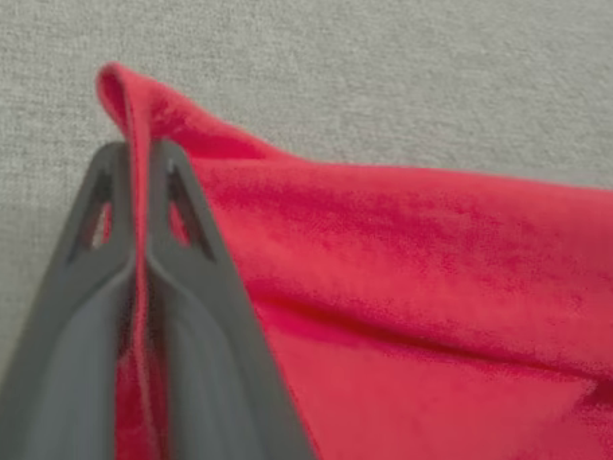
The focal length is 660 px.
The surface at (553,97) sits 25.0 centimeters from the camera.
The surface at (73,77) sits 16.6 centimeters from the camera.
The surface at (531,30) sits 27.6 centimeters from the camera.
